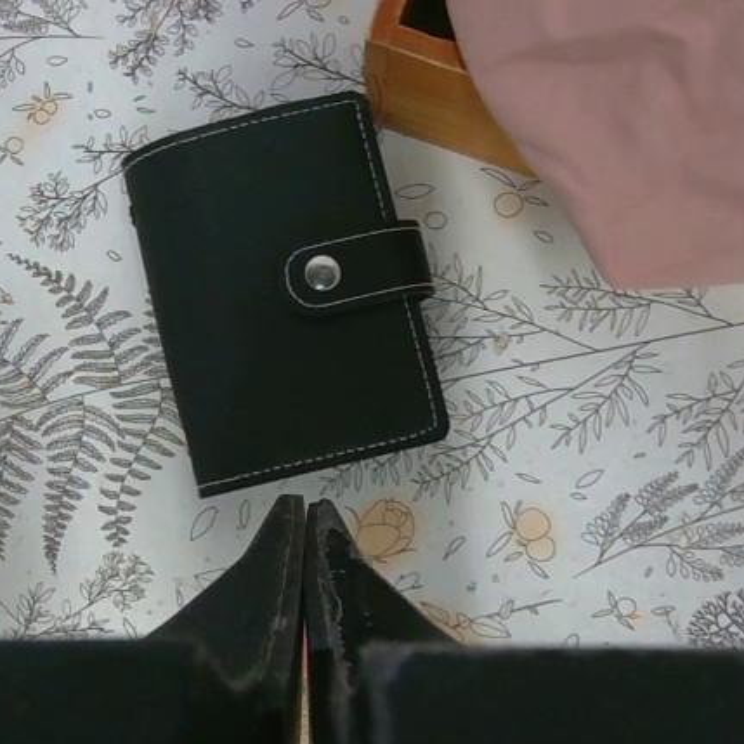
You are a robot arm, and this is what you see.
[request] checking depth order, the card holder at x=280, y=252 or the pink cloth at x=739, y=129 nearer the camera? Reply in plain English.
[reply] The pink cloth, it seems.
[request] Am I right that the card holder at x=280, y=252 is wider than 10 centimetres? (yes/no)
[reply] No
